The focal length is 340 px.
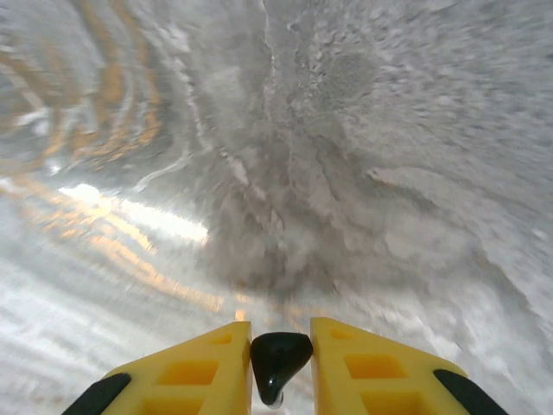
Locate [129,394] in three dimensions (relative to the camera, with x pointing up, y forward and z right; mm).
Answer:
(-32, 57, -25)

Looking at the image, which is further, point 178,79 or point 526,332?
point 526,332

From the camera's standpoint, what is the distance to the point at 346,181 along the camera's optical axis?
0.089 metres

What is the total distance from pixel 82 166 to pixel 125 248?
0.087 ft

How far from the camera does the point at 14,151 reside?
0.294 ft

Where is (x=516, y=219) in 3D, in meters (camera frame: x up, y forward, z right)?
(-0.003, 0.092, 0.065)

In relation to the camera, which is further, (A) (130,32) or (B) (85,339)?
(B) (85,339)

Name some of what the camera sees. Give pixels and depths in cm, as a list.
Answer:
- black earbud (278, 354): 8.4 cm

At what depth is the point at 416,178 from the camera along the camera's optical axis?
88 mm

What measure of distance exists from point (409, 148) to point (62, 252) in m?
0.104

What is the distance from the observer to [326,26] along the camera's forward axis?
0.245 feet

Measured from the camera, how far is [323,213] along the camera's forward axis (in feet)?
0.307

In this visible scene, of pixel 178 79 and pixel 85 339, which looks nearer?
pixel 178 79

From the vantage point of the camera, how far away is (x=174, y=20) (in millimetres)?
75

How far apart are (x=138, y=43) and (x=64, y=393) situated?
0.431 feet

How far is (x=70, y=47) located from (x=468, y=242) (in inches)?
4.51

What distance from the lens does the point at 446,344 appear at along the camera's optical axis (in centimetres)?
11.1

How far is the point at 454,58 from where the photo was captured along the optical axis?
0.076 metres
